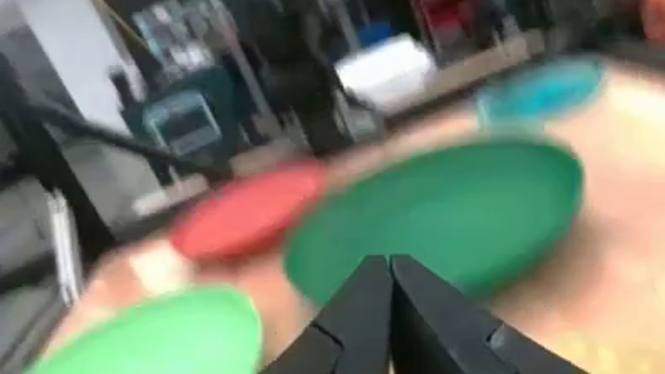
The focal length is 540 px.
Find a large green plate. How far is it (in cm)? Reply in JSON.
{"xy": [469, 207], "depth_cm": 47.1}
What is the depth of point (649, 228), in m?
0.367
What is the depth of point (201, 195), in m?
0.794
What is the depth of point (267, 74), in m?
0.695
